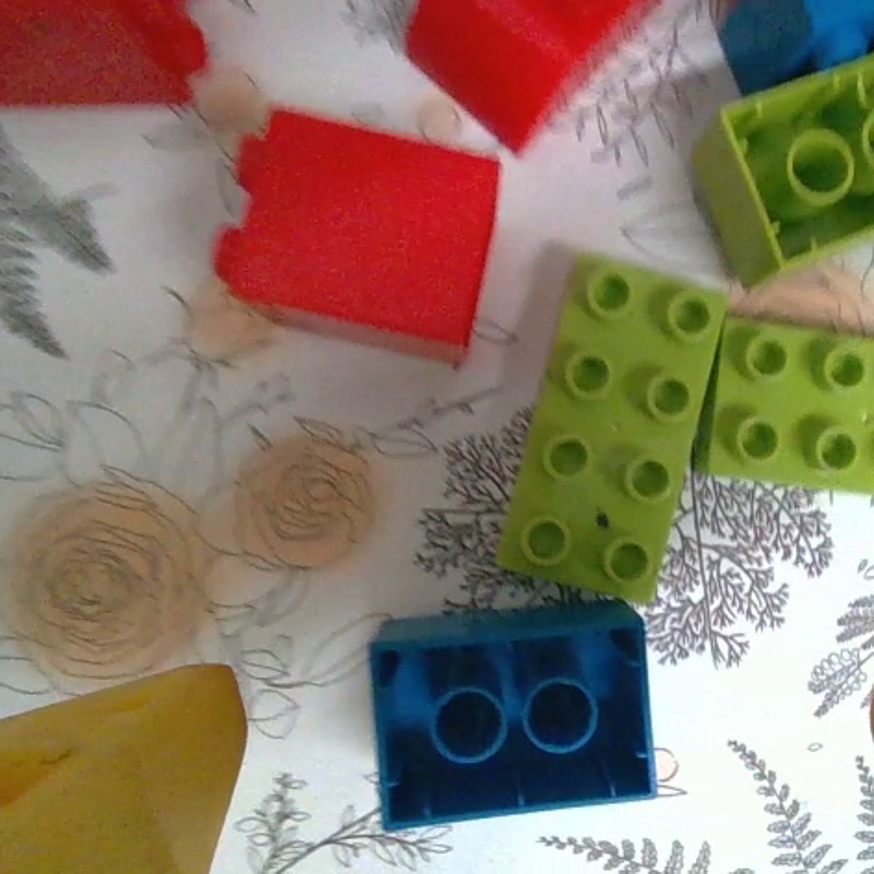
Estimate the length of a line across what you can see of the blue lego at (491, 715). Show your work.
Actual span ≈ 4.7 cm
Endpoints: (374, 725), (647, 703)
Apparent span = √((647 − 374)² + (725 − 703)²) = 274 px
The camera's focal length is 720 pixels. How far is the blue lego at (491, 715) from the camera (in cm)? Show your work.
Distance from the camera = focal length × actual span / apparent span = 720 × 4.7 / 274 = 12.4 cm
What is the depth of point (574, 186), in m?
0.151
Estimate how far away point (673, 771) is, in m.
0.149
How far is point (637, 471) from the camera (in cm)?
13.9
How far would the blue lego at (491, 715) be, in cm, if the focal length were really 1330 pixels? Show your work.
Distance from the camera = focal length × actual span / apparent span = 1330 × 4.7 / 274 = 22.8 cm
